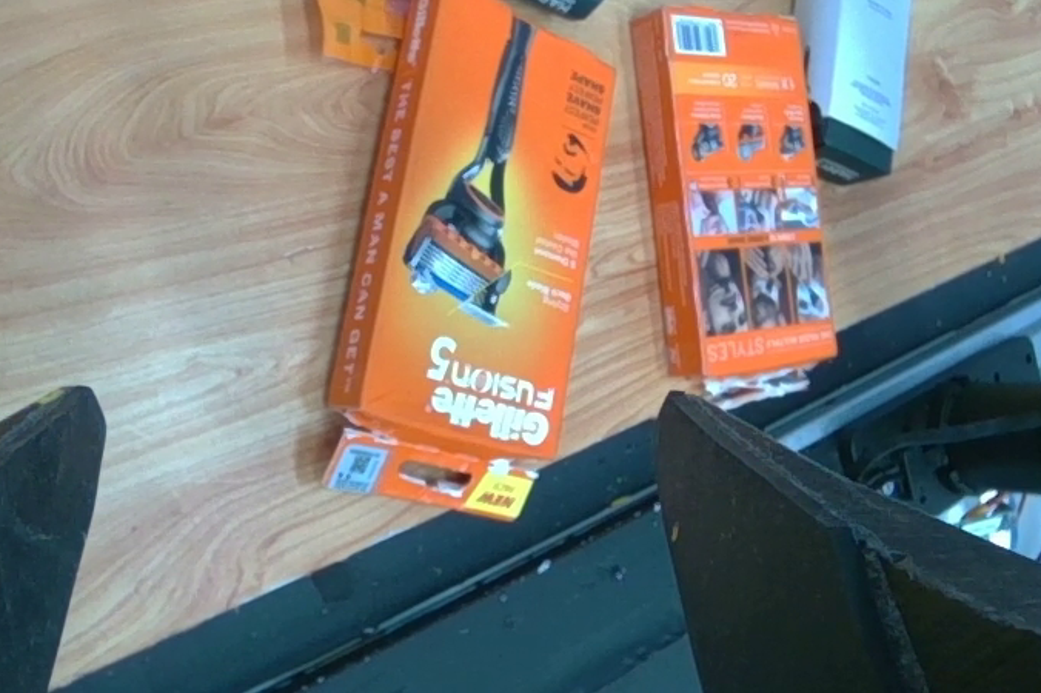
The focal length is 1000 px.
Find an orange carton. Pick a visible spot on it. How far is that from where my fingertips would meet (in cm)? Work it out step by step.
Where the fingertips would meet: at (377, 414), depth ≈ 14.9 cm
Orange carton: at (453, 359), depth ≈ 38.8 cm
Ahead = object depth - fingertip depth = 38.8 - 14.9 = 23.9 cm
Right of the fingertips ≈ 2.8 cm
Down from the fingertips ≈ 0.9 cm
Straight-line distance = √(ahead² + right² + down²) = √(23.9² + 2.8² + 0.9²) = 24.1 cm
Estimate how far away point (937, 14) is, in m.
0.623
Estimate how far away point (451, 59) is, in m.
0.391
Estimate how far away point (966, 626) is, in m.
0.071
